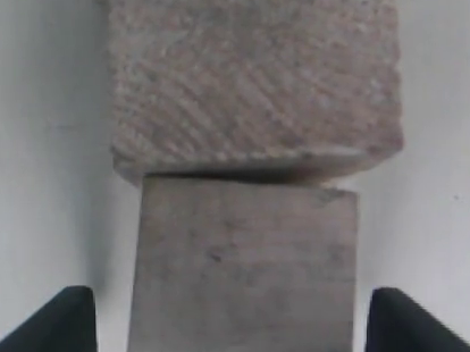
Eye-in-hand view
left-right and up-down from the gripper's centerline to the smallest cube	right: 0.002 m, then up: 0.021 m
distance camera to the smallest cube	0.094 m
